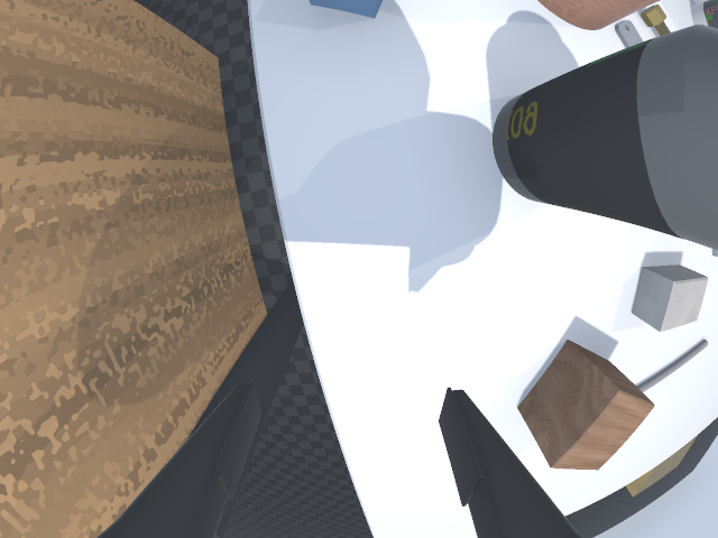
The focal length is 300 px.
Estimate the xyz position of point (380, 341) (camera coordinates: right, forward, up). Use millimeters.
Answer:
(11, 144, -35)

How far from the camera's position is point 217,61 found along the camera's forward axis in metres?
0.73

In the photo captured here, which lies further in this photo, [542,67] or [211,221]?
[211,221]

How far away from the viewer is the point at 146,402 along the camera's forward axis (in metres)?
0.37

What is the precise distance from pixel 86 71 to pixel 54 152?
0.533ft

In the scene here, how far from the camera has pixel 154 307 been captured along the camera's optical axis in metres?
0.45

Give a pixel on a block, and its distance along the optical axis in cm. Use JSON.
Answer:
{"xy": [669, 296], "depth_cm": 10.4}

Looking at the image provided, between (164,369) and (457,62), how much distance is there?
0.58m

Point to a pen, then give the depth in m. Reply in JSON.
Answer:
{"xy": [672, 367], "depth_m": 0.147}

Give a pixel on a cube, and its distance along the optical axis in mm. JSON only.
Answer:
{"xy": [582, 409], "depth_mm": 109}

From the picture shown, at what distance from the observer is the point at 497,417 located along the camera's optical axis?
0.16 metres

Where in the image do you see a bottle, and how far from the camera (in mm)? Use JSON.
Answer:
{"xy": [624, 137], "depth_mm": 43}

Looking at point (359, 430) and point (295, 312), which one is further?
point (295, 312)

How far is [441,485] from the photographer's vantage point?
0.596ft

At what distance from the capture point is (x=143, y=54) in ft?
1.30

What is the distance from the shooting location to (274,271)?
948 mm

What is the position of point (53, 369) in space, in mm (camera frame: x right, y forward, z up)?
(-370, 218, -122)

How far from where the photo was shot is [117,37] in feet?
1.02

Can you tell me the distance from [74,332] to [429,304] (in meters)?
0.43

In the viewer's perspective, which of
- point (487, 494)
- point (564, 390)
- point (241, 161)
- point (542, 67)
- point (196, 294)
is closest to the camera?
point (487, 494)

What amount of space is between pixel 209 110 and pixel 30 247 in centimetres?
65.1
